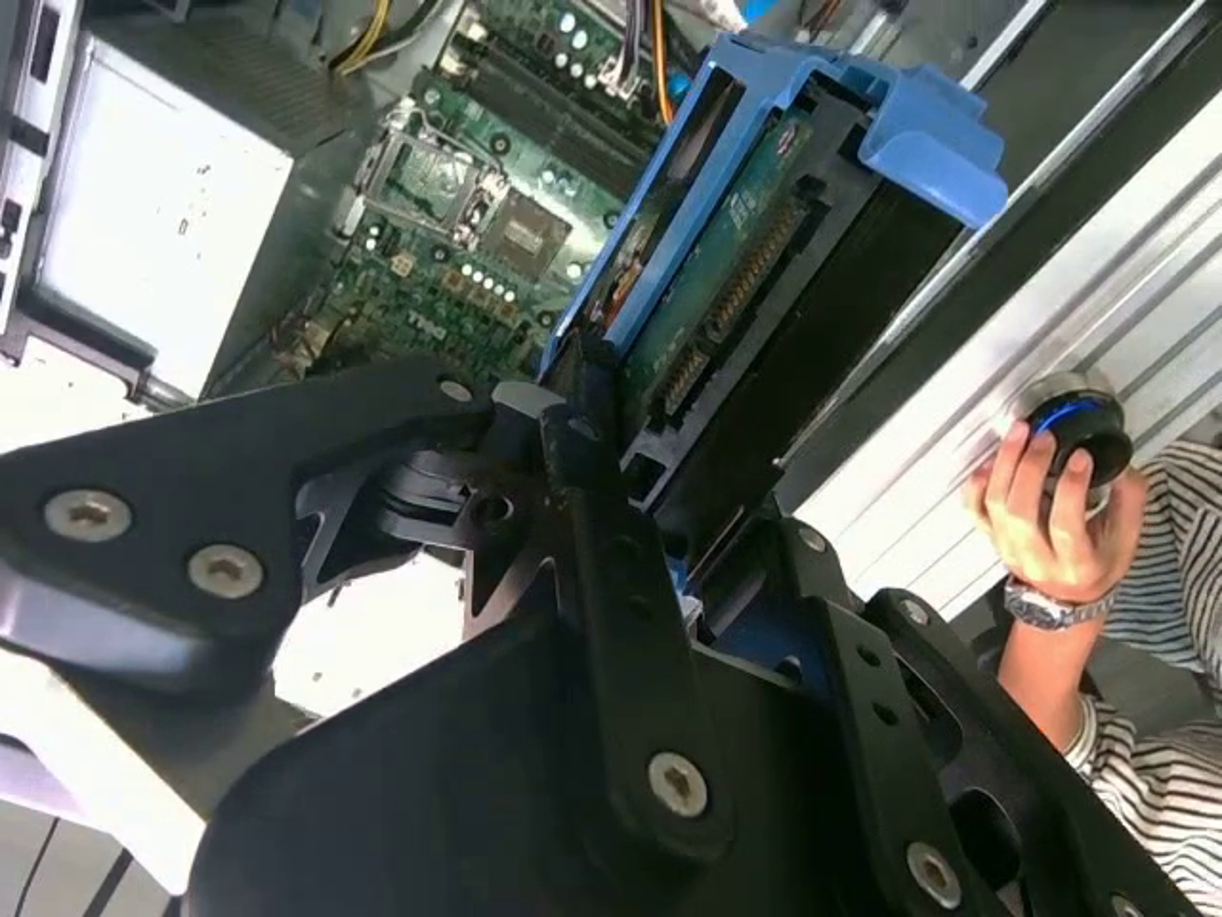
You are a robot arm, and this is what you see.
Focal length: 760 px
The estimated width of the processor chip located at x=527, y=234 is 4 cm.
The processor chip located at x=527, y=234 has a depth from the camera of 44 cm.
